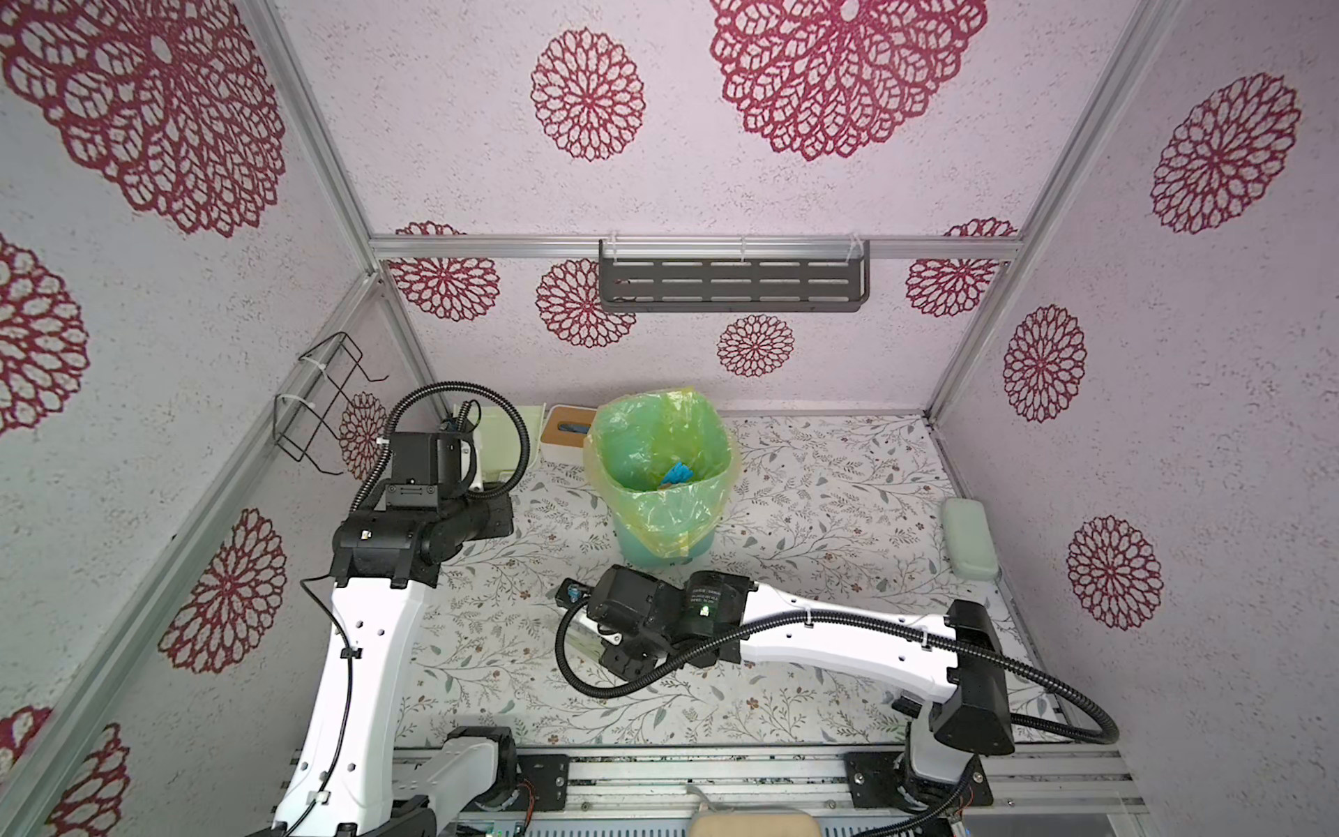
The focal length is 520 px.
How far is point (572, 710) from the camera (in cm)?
82.4
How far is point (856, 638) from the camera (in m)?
0.449
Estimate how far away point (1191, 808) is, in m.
0.684
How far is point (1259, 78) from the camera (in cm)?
59.3
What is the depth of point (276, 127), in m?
0.739
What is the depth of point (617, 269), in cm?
94.8
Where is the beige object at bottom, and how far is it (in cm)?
(704, 822), 70.2 cm
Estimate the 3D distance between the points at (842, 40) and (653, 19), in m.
0.266
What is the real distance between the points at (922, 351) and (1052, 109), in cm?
46.5
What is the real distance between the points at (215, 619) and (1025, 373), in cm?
133.8
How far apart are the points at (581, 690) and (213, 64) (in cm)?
86.3
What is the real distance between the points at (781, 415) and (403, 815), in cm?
104.4
